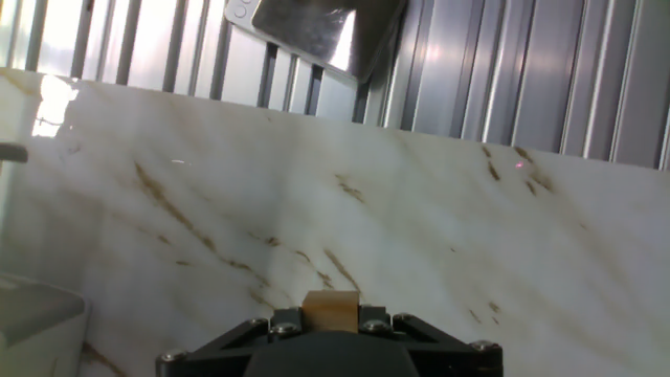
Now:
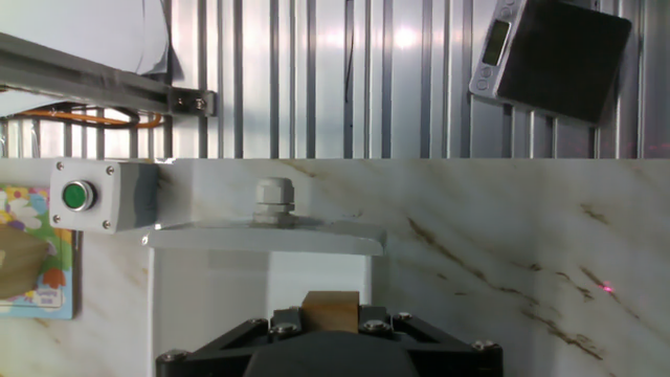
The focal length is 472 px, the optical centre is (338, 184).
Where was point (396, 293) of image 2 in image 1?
[106, 253]
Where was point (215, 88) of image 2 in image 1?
out of view
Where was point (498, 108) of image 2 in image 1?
[261, 47]
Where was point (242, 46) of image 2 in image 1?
out of view
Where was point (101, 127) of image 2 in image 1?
out of view
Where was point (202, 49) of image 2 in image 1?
out of view
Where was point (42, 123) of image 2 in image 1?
out of view
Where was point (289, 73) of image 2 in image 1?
out of view
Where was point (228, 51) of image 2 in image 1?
out of view
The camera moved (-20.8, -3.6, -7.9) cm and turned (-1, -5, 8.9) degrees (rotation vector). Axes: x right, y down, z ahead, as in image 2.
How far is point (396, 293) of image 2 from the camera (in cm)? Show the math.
Match in image 1: (106, 253)
Lens distortion: small
Corrected for the turn = (106, 253) rotated by (1, 5, -8.9) degrees = (168, 273)
Parallax in x = 168 - 396 = -228 px
Pixels from centre = 168 - 338 = -170 px
Depth = (focal length * move right - pixels from centre * move ahead) / parallax = (472 * (-20.8) - (-170) * (-7.9)) / (-228) = (-9817.6 - 1343) / (-228) = -11160.6 / (-228) = 49.0 cm
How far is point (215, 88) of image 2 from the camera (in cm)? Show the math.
Match in image 1: out of view, so can't triangulate
Depth: about 51.5 cm
